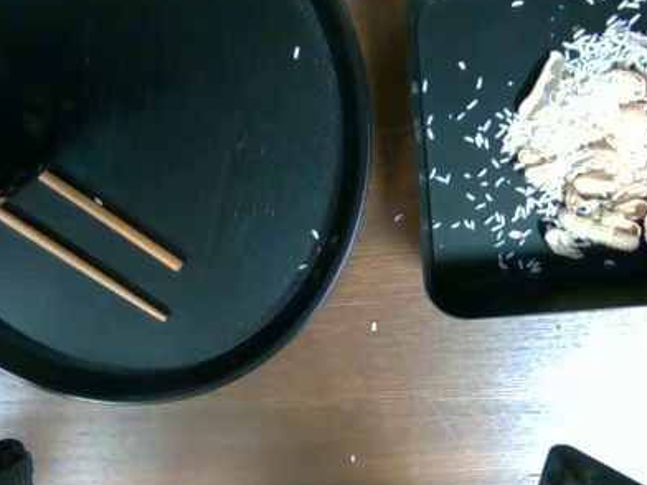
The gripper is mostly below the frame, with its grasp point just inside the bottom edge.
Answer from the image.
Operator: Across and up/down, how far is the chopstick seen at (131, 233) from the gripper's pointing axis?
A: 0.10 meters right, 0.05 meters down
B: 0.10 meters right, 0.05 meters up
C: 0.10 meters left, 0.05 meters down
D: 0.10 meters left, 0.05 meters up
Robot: C
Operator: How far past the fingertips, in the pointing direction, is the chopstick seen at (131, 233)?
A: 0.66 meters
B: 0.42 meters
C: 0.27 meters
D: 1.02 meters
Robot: C
